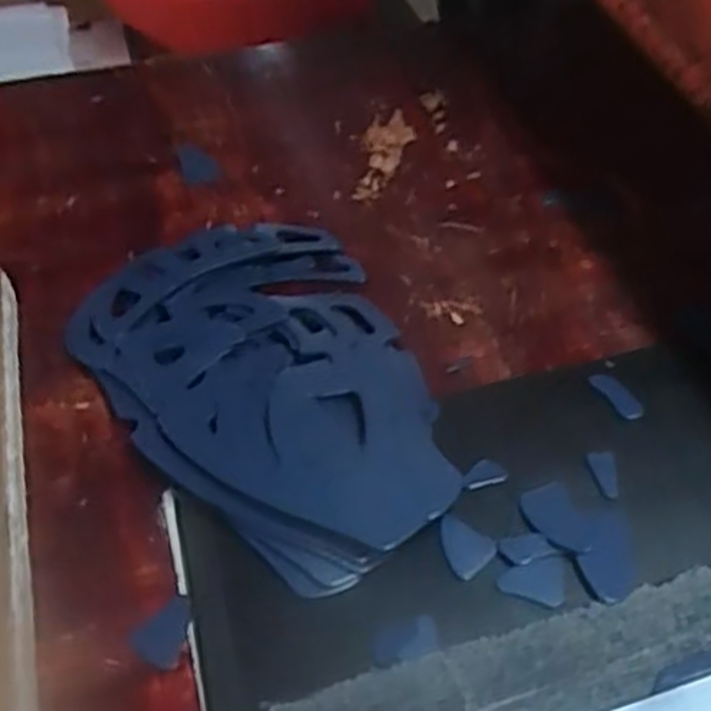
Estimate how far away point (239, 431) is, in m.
0.449
